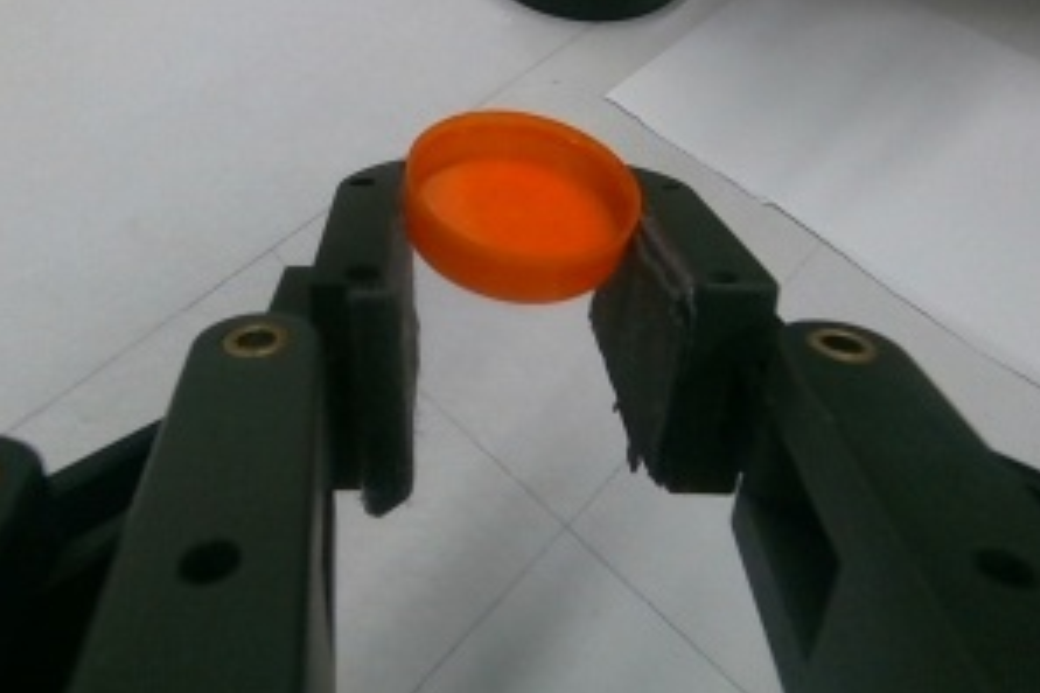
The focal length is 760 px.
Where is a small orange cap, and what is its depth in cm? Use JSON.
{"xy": [520, 208], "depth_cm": 10.7}
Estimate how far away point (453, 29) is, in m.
0.225
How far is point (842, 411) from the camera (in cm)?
6.8
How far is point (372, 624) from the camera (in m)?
0.131
